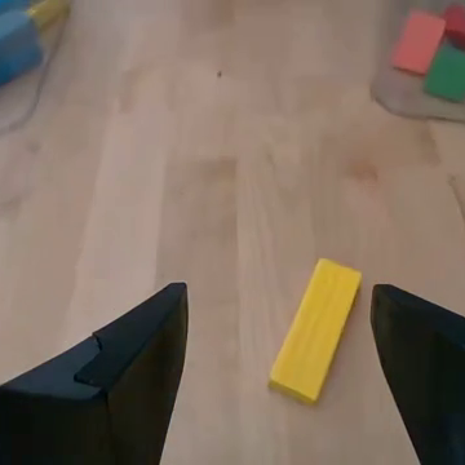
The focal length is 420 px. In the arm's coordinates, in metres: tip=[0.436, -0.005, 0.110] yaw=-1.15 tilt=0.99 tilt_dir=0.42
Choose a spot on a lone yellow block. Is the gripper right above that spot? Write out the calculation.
Lone yellow block: at (317, 328)
Spot straight below the gripper: (263, 417)
Offset right in the picture: about 0.027 m
Offset up in the picture: about 0.037 m
Picture right, in the arm's axes = (cos(yaw), sin(yaw)) = (cos(-1.15), sin(-1.15)) = (0.408, -0.913)
Picture up, in the arm's axes = (-sin(yaw), cos(yaw)) = (0.913, 0.408)
Move = offset right * picture right + offset up * picture up = 0.027 * (0.408, -0.913) + 0.037 * (0.913, 0.408) = (0.045, -0.010) m
Target = tip + move = (0.436, -0.005) + (0.045, -0.010) = (0.481, -0.015) m
Length of the move = sqrt(0.045^2 + (-0.010)^2) = 0.046 m
Lined up (within 0.02 m)? 0.046 >= 0.02, so no
